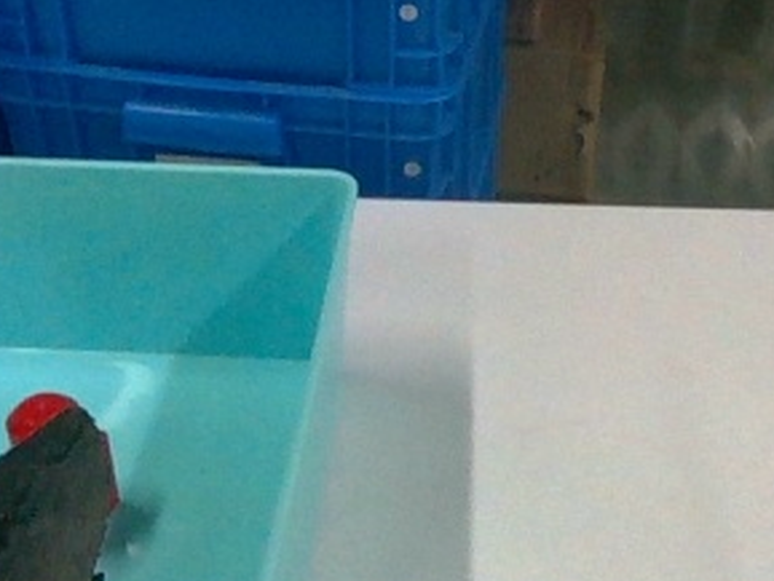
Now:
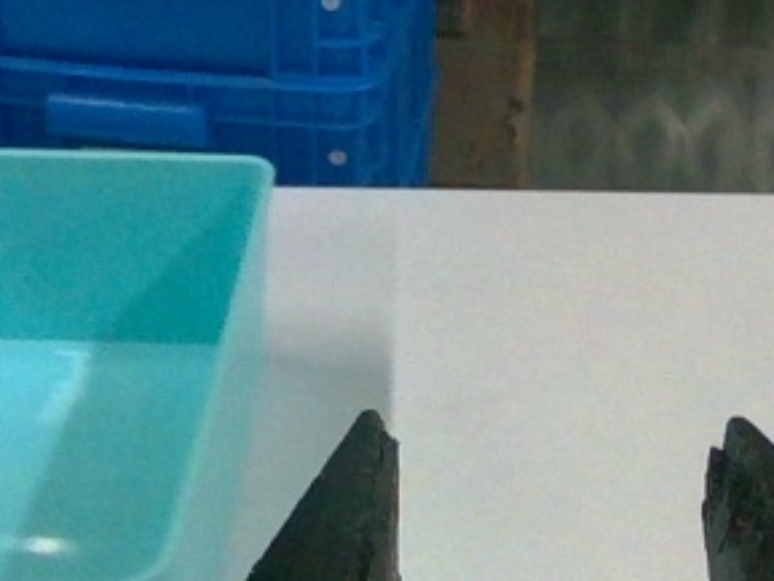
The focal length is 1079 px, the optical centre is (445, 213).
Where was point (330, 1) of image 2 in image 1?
[408, 11]
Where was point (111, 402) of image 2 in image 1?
[189, 417]
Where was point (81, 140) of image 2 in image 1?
[156, 148]
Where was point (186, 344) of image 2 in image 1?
[263, 358]
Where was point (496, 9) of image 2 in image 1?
[565, 17]
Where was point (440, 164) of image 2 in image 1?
[506, 173]
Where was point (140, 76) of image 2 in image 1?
[216, 85]
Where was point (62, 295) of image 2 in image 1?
[142, 308]
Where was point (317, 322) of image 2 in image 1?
[394, 338]
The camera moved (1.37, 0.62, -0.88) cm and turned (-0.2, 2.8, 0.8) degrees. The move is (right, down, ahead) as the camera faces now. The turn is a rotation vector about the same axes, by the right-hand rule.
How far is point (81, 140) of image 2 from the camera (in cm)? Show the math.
Same point in image 1: (156, 148)
Lens distortion: small
Without the rotation = (156, 148) rotated by (0.2, -2.8, -0.8) degrees = (98, 148)
Disparity in x = 98 - 81 = 17 px
Pixels from centre = 98 - 445 = -347 px
Depth = (focal length × move right - pixels from centre × move ahead) / disparity = (1079 × 1.37 - (-347) × (-0.88)) / 17 = (1478.23 - 305.36) / 17 = 1172.87 / 17 = 69.0 cm
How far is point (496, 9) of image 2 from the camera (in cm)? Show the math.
Same point in image 1: (565, 17)
Lens distortion: small
Without the rotation = (565, 17) rotated by (0.2, -2.8, -0.8) degrees = (509, 13)
Disparity in x = 509 - 496 = 13 px
Pixels from centre = 509 - 445 = 64 px
Depth = (focal length × move right - pixels from centre × move ahead) / disparity = (1079 × 1.37 - 64 × (-0.88)) / 13 = (1478.23 - (-56.32)) / 13 = 1534.55 / 13 = 118.0 cm
